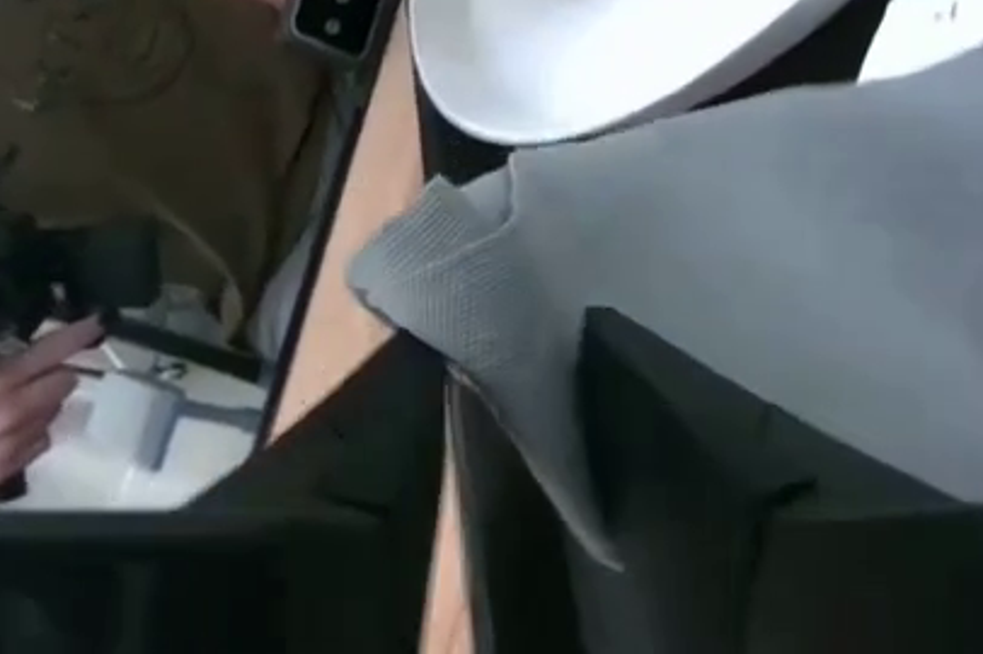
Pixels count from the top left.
How does the arm need to move the fingertips, in the gripper frame, to reach the white tag?
[a] 9.7 centimetres right, 4.0 centimetres down, 8.1 centimetres forward
[b] 9.7 centimetres left, 4.0 centimetres up, 8.1 centimetres forward
[c] 9.7 centimetres left, 4.0 centimetres down, 8.1 centimetres forward
[d] 9.7 centimetres right, 4.0 centimetres up, 8.1 centimetres forward
d
Looking at this frame, how far are the fingertips from the grey napkin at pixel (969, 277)?
[a] 4.5 centimetres
[b] 8.0 centimetres
b
